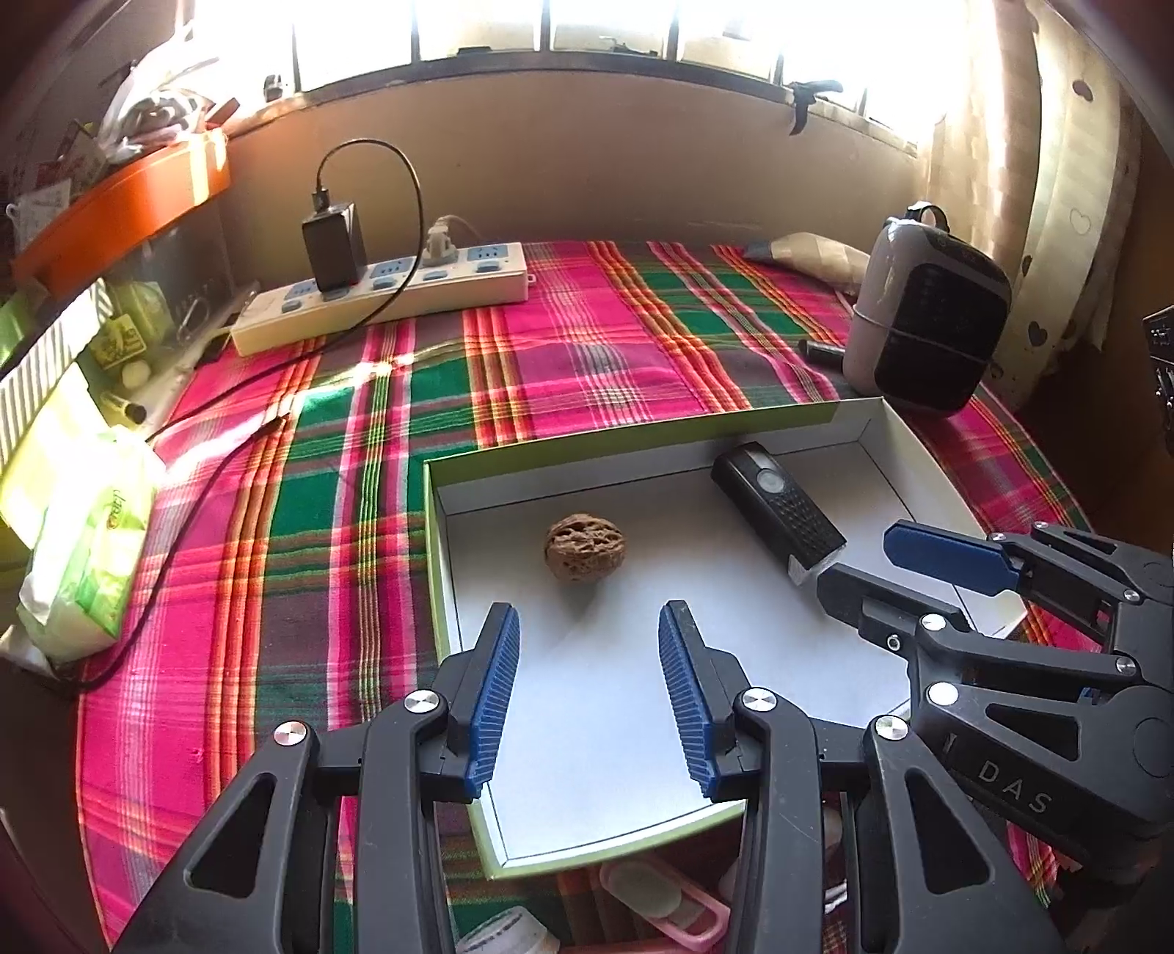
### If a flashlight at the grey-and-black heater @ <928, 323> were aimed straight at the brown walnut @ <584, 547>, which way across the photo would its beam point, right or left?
Left.

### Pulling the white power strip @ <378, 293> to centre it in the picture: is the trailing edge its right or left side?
Left.

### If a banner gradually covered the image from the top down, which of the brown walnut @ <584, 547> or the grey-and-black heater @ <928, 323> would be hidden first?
The grey-and-black heater.

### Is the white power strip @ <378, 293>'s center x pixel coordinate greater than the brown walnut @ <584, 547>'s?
No.

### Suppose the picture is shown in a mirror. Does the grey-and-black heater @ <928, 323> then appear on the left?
Yes.

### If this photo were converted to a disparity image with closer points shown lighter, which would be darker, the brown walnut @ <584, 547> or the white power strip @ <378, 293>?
The white power strip.

